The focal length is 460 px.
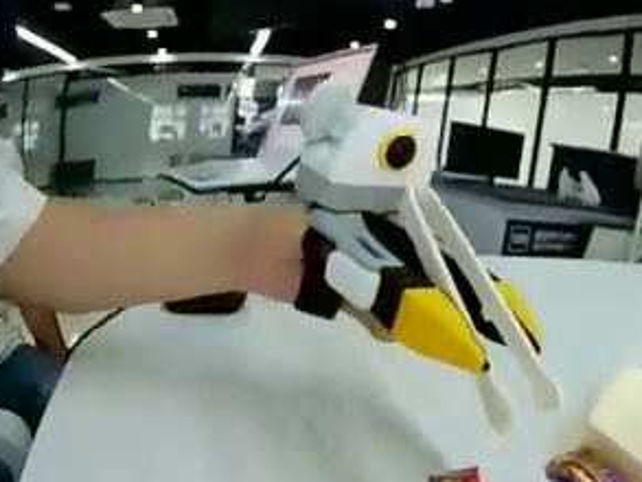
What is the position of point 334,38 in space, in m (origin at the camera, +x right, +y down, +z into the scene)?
(0.034, -2.301, 4.922)

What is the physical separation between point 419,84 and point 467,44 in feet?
3.141

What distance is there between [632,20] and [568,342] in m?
3.895

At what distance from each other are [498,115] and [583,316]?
4.567m

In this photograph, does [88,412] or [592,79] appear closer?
[88,412]

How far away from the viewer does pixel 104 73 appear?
4.916m

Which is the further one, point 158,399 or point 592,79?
point 592,79

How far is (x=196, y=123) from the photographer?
204.57 inches

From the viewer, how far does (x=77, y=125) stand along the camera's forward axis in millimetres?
4926

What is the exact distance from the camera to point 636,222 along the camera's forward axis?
2240 mm

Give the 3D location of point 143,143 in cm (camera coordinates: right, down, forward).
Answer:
(-211.0, -119.6, 511.3)

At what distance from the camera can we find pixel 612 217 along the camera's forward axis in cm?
220.9

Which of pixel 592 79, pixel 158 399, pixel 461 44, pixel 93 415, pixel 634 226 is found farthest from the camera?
pixel 461 44

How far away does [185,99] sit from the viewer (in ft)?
16.872

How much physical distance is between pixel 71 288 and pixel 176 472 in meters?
0.174

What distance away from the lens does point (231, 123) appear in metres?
5.247

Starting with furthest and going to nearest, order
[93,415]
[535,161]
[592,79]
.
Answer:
[535,161]
[592,79]
[93,415]

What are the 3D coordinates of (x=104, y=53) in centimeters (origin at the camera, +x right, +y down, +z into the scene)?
(-270.3, -232.7, 486.2)

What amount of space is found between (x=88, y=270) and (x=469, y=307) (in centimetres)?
27.8

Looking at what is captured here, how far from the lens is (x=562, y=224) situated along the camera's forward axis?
2.187m

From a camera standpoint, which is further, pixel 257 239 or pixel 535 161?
pixel 535 161

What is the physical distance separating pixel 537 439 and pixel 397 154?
0.709 feet

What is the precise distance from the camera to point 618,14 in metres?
3.055
